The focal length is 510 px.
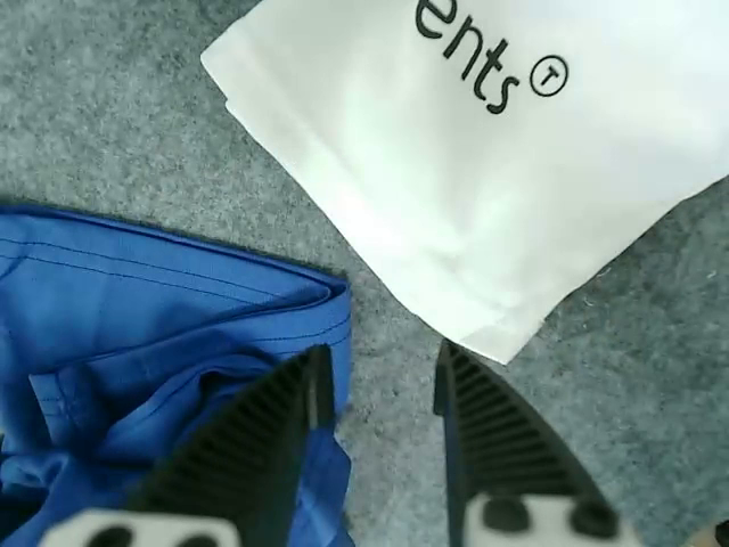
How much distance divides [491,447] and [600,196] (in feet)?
0.40

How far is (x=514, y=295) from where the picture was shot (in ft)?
0.63

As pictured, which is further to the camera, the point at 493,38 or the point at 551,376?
the point at 551,376

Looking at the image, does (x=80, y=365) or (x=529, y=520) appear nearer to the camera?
(x=529, y=520)

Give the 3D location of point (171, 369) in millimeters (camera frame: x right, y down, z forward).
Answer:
(-76, 38, 205)

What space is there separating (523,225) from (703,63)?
0.07m

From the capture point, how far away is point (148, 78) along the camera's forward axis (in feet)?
0.57

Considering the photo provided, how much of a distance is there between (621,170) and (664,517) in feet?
0.54

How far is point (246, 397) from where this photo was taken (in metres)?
0.11

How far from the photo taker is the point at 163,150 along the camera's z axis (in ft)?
0.60

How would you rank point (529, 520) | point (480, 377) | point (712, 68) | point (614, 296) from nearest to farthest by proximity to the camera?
point (529, 520) → point (480, 377) → point (712, 68) → point (614, 296)

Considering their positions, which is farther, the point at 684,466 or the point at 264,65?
the point at 684,466

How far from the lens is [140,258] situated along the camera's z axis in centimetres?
19.4

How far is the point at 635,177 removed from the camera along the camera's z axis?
17.8 centimetres

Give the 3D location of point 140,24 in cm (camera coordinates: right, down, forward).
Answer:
(-7.3, -8.2, 16.9)

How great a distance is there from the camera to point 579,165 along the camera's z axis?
0.582ft

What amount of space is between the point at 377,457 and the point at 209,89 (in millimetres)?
164

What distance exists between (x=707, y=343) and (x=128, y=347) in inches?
9.03

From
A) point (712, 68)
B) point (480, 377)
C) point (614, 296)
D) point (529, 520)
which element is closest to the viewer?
point (529, 520)

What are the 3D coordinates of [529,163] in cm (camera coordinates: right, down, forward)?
(5.8, -3.8, 17.8)

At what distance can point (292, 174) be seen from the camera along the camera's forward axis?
0.18 meters

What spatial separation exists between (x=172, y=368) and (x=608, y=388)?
0.18 metres

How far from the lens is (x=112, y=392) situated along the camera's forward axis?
0.21 metres
